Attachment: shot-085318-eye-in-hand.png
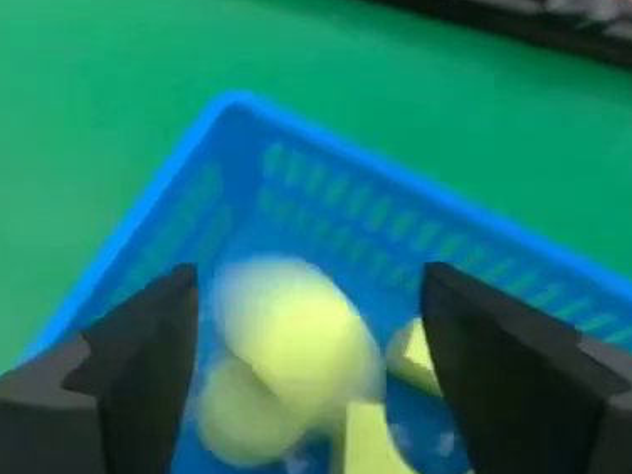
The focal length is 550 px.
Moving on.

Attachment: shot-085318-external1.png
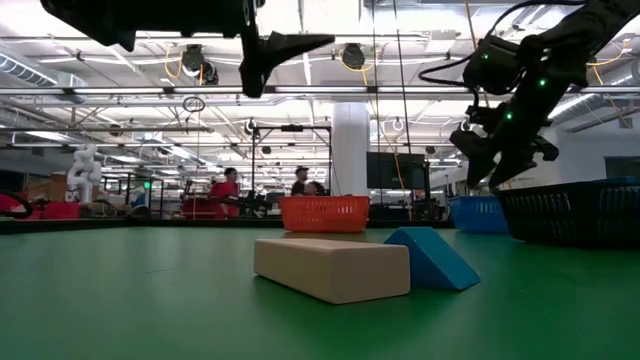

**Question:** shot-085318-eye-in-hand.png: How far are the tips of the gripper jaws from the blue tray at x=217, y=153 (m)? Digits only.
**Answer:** 0.053

